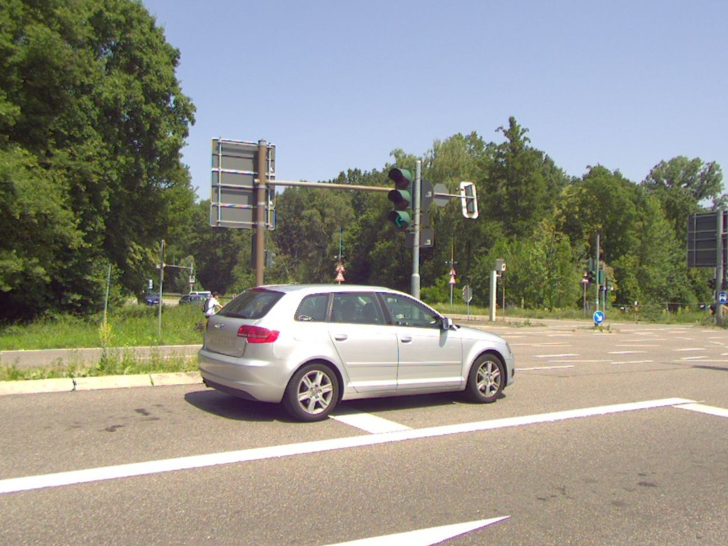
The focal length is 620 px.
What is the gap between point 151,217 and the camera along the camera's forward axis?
120 feet

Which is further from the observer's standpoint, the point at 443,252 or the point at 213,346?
the point at 443,252

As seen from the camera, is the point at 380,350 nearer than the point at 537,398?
Yes

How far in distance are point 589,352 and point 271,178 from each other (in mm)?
11661

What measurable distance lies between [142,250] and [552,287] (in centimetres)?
3975

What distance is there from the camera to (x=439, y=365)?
7.51 meters

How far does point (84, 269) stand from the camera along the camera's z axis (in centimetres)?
2616

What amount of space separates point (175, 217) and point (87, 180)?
8.50 metres

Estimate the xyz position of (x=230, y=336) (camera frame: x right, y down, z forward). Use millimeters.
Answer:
(-1328, 608, 6039)

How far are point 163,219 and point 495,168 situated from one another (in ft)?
174

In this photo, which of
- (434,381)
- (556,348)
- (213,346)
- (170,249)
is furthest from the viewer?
(170,249)

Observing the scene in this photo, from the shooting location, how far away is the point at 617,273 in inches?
3192

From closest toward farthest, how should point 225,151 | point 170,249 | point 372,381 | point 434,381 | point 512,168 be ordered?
1. point 372,381
2. point 434,381
3. point 225,151
4. point 170,249
5. point 512,168

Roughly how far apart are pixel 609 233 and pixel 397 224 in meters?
78.4

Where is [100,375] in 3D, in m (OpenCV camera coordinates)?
(-3.47, 1.29, 7.79)

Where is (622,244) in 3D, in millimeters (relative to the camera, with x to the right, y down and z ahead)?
(32756, -3487, 83576)

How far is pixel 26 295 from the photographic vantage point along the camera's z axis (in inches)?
969

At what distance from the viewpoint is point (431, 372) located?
7491mm

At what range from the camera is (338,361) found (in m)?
6.65

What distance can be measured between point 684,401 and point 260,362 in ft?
18.4

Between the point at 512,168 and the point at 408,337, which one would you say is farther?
the point at 512,168

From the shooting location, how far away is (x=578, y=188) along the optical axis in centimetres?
8344

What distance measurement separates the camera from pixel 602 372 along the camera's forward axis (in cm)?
1072
